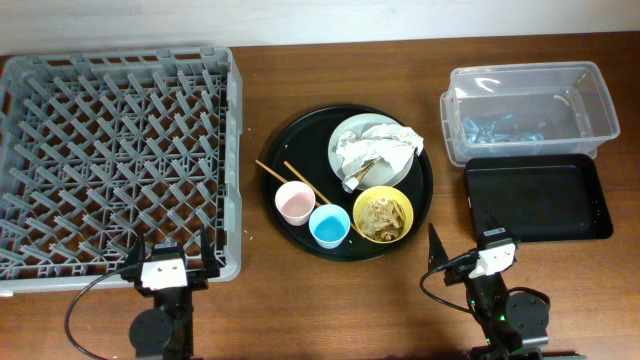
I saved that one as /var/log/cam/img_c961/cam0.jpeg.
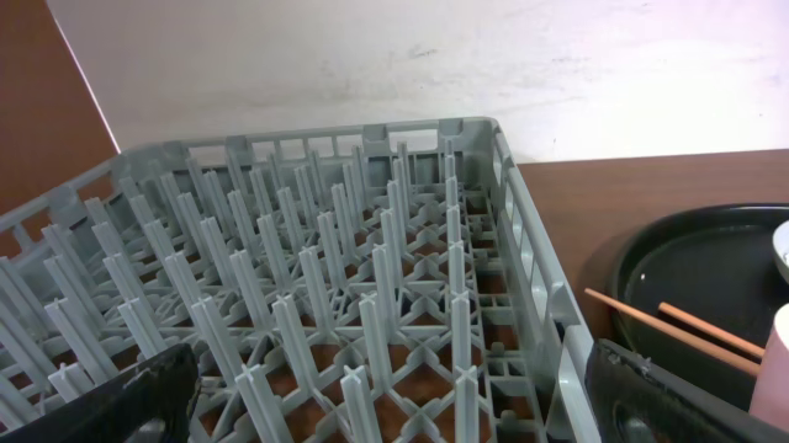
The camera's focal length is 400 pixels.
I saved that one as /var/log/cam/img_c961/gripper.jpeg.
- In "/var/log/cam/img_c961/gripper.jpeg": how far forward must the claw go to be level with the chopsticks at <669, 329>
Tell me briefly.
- 145 millimeters from the fingertips.
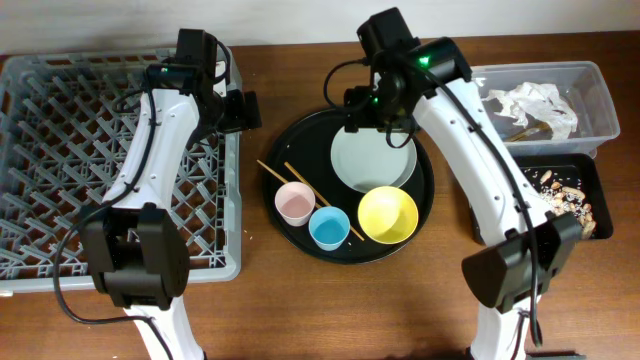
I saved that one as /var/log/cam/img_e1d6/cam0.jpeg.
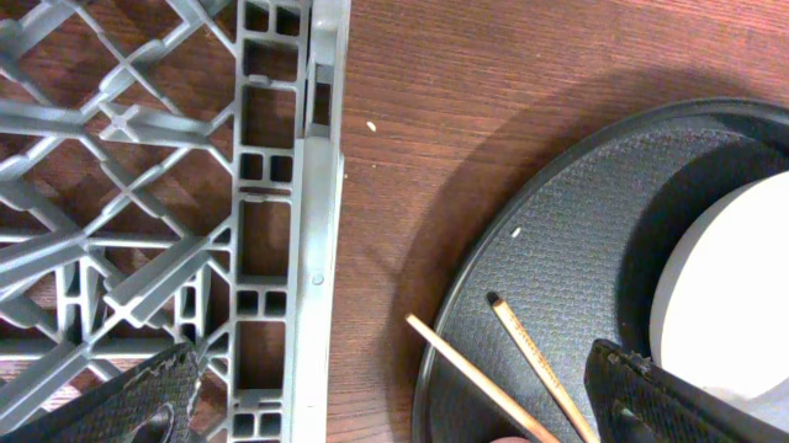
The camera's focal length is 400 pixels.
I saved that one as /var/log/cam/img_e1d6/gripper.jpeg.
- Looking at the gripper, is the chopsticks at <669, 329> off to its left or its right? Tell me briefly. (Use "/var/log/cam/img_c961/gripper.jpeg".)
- Hmm, right.
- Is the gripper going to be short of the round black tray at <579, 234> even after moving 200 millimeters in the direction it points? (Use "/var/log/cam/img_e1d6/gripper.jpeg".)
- Nope
